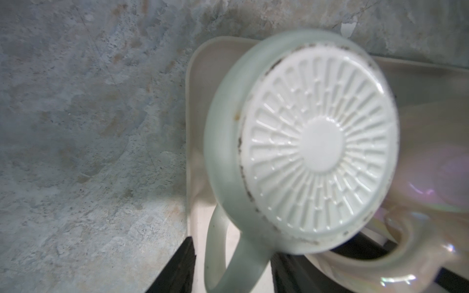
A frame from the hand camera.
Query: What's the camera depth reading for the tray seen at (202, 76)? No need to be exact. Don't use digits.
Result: fourteen centimetres
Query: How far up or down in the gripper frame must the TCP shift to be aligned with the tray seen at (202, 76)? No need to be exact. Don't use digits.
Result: eight centimetres up
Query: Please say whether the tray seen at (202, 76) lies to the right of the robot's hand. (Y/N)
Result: N
